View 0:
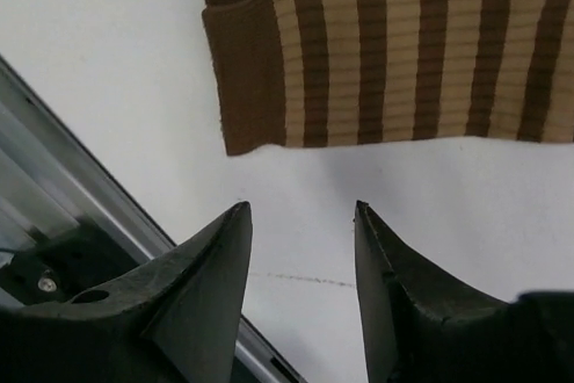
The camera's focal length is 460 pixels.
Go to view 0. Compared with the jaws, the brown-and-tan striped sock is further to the right in the image.
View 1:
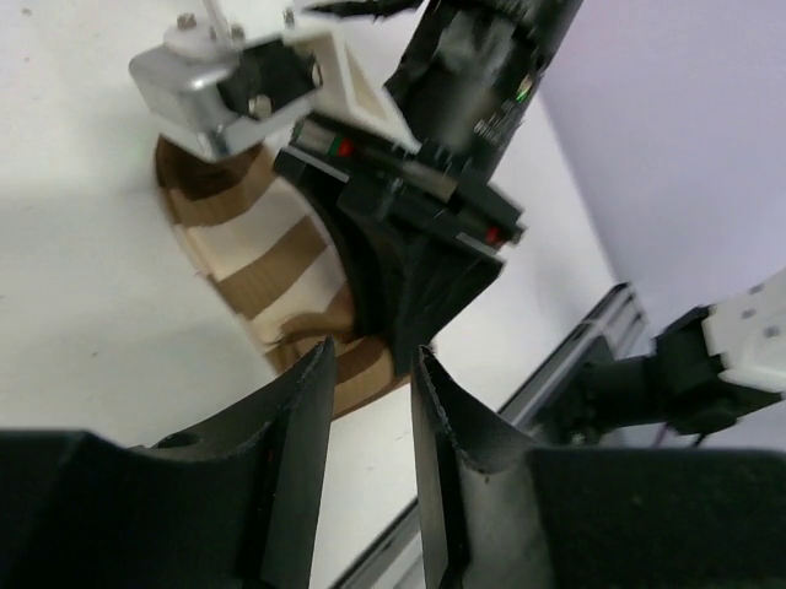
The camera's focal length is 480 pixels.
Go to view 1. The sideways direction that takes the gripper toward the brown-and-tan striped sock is left.
